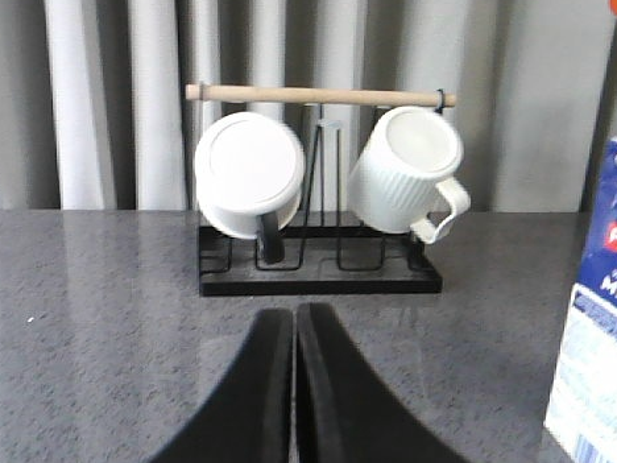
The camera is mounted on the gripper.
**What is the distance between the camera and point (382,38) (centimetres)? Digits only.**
73.9

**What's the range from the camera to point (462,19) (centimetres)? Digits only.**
69.1

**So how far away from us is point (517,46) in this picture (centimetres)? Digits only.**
75.7

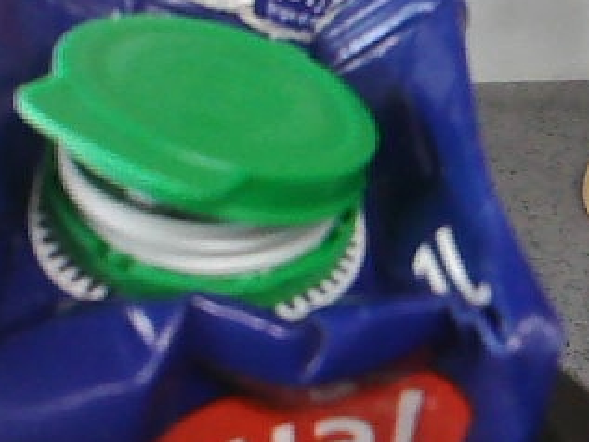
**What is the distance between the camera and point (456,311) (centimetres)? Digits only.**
7.2

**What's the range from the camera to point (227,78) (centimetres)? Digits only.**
8.3

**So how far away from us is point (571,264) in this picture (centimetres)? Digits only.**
39.1

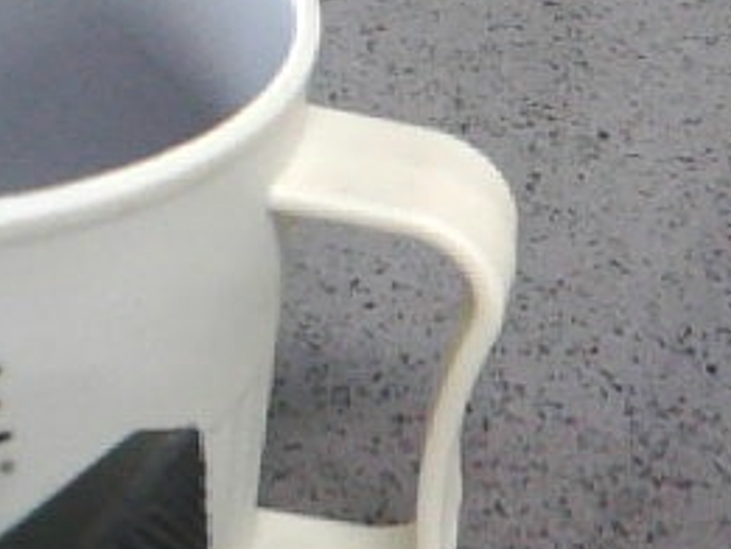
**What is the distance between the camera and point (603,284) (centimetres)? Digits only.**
27.4

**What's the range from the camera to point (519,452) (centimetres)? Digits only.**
23.9

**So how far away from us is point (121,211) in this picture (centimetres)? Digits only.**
12.9

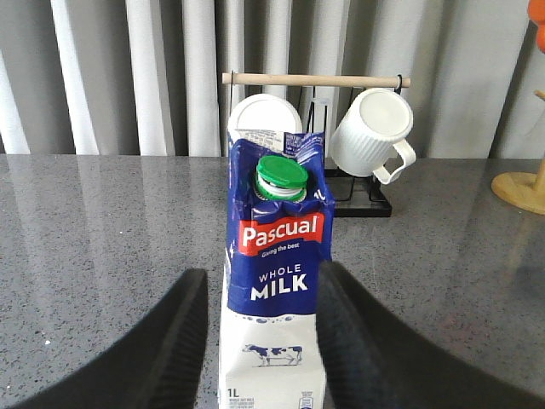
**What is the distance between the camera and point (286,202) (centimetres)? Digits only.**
22.8

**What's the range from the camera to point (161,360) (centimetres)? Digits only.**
7.2

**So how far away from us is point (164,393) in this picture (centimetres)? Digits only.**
7.2

